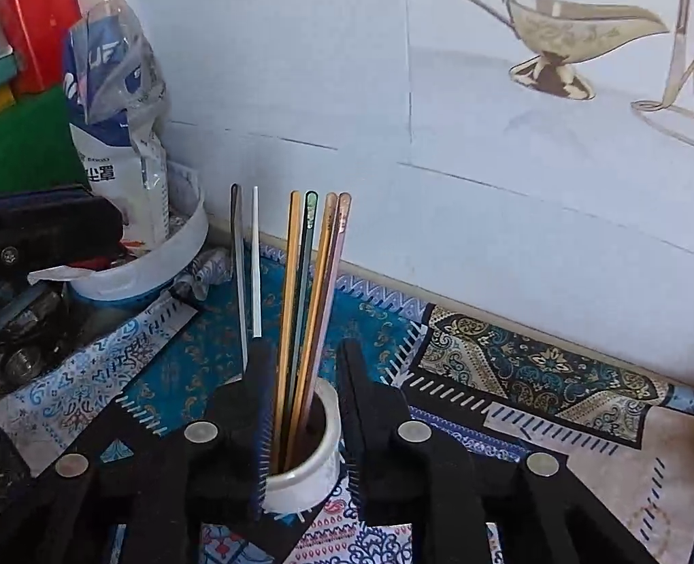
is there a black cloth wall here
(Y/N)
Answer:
N
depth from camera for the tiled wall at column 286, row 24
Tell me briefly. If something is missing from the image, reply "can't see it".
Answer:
Estimated at 11 in.
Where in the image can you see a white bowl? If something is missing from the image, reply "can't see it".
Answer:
column 163, row 262
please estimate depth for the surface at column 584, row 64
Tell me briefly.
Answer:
Somewhere near 8 in.
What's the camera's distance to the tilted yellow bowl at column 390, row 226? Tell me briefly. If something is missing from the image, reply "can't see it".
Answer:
can't see it
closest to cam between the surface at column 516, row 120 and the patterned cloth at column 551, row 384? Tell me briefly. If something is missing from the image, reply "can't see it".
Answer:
The surface at column 516, row 120 is in front.
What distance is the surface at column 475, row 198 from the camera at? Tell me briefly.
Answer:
Approximately 12 in.
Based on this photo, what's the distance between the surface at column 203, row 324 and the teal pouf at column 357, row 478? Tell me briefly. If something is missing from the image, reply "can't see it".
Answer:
can't see it
